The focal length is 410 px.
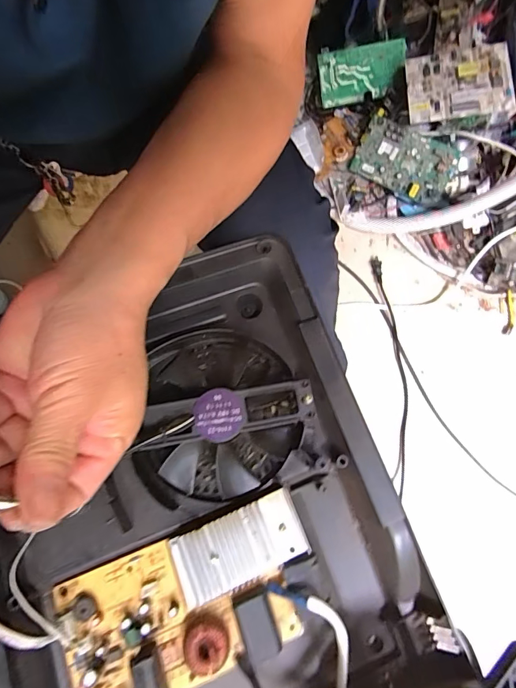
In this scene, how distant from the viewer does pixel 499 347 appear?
33.37 inches

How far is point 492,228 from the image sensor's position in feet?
2.85

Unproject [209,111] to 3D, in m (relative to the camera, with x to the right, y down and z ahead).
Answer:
(-0.035, -0.169, 0.293)

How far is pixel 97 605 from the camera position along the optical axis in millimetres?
291

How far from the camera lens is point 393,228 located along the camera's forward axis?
0.91m

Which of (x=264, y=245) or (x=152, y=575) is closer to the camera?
(x=152, y=575)

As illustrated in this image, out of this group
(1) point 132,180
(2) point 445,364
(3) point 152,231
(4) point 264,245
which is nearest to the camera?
(3) point 152,231

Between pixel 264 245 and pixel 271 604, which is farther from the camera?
pixel 264 245

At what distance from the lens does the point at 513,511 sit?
0.77 m

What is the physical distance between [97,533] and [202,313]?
0.574ft

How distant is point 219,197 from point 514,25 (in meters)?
0.91

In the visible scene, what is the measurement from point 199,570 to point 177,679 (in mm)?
66

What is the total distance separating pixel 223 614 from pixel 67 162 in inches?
20.90

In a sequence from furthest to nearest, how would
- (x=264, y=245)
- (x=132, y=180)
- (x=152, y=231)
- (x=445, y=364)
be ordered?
1. (x=445, y=364)
2. (x=264, y=245)
3. (x=132, y=180)
4. (x=152, y=231)

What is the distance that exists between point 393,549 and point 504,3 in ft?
3.54

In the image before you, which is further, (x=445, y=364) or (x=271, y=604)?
(x=445, y=364)

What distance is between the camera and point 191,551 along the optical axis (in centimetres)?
29.2

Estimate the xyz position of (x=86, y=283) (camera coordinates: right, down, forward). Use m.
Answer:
(-0.093, -0.033, 0.229)

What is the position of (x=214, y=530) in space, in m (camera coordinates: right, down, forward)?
(-0.029, 0.127, 0.294)

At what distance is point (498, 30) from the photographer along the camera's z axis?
33.65 inches

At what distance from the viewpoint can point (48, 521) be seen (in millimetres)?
193

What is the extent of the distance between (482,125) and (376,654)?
0.93 meters

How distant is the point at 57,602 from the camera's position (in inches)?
11.56
